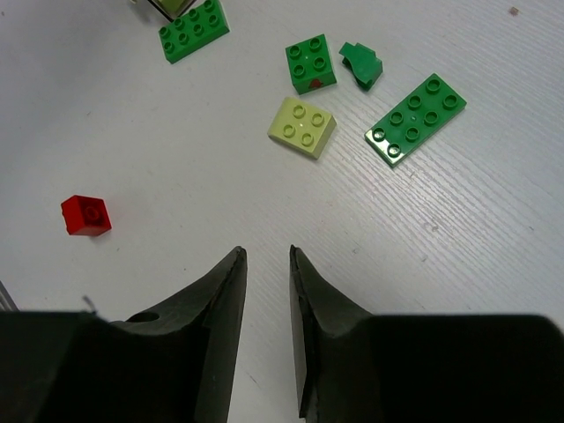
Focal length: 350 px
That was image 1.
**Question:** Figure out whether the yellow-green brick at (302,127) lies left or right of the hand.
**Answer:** right

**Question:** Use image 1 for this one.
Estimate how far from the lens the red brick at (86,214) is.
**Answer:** about 12.1 inches

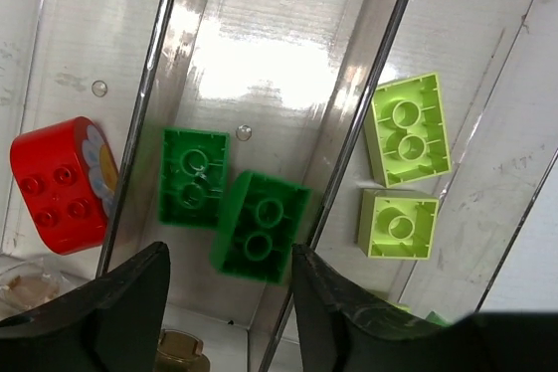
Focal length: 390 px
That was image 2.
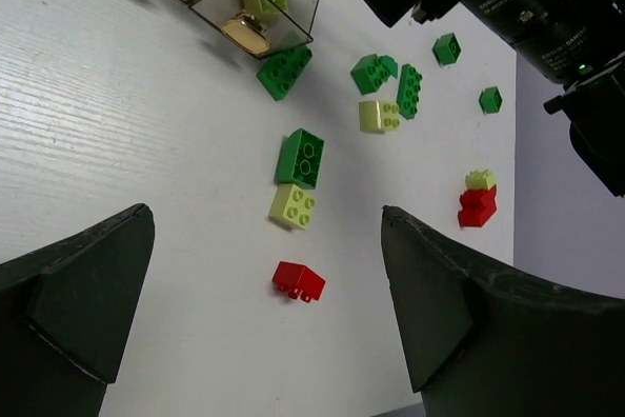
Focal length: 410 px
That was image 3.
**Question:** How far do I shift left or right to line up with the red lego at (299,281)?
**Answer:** right by 0.8 inches

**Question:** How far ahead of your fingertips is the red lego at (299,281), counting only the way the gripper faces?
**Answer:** about 2.5 inches

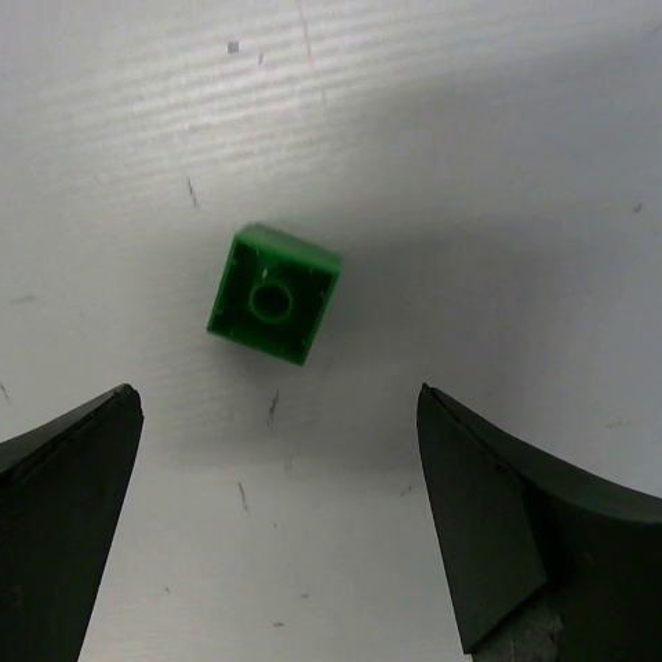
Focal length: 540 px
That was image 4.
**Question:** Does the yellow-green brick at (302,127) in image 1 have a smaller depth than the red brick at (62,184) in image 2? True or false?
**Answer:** false

